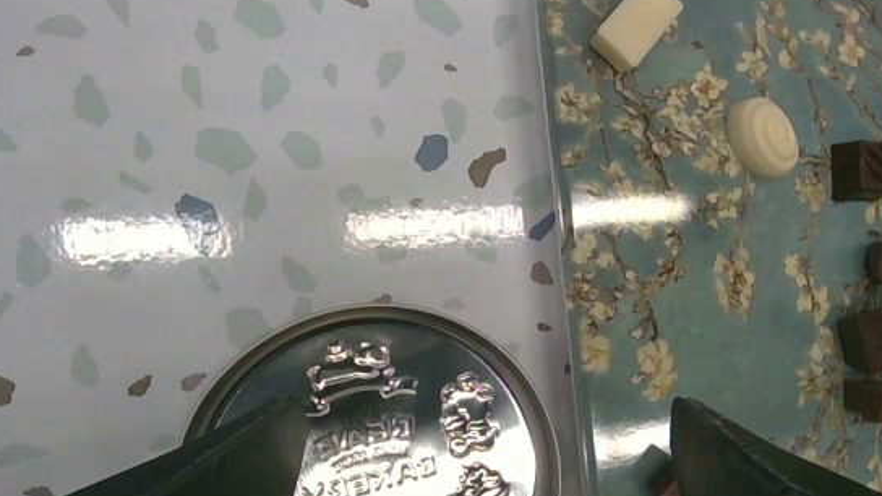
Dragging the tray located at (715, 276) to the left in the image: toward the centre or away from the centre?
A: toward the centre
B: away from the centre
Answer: A
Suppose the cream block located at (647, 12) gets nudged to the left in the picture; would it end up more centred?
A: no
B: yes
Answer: B
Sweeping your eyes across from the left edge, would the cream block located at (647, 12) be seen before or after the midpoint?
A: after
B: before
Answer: A
